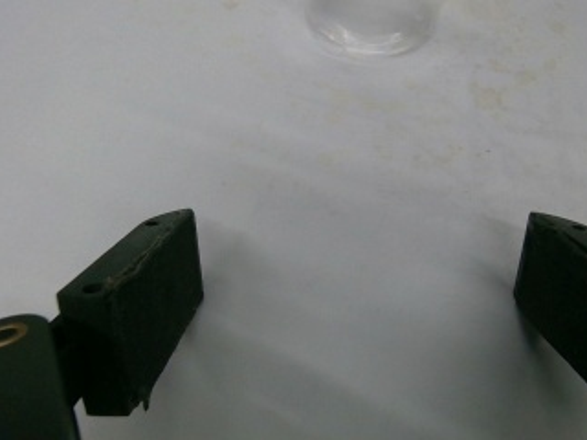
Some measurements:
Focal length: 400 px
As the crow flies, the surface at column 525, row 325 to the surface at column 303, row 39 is 12.1 cm.
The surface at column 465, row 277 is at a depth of 10.5 cm.
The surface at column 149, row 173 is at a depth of 12.4 cm.
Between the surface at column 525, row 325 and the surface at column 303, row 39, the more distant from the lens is the surface at column 303, row 39.
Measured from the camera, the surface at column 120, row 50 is 14.9 cm away.
